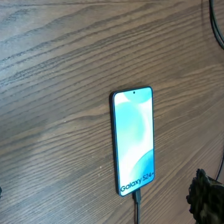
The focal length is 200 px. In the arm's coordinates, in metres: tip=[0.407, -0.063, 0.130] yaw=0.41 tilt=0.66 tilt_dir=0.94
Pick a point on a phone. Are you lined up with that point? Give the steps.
Phone: at (134, 140)
Going straight down, the gripper lands at: (22, 128)
Error right in the picture ≈ 0.155 m
Error up in the picture ≈ -0.033 m
Picture right, in the arm's axes = (cos(yaw), sin(yaw)) = (cos(0.41), sin(0.41)) = (0.917, 0.399)
Picture up, in the arm's axes = (-sin(yaw), cos(yaw)) = (-0.399, 0.917)
Move = error right * picture right + error up * picture up = 0.155 * (0.917, 0.399) + (-0.033) * (-0.399, 0.917) = (0.155, 0.032) m
New position = tip + move = (0.407, -0.063) + (0.155, 0.032) = (0.562, -0.031) m
Distance to move = sqrt(0.155^2 + 0.032^2) = 0.158 m
Lined up (within 0.02 m)? 0.158 >= 0.02, so no
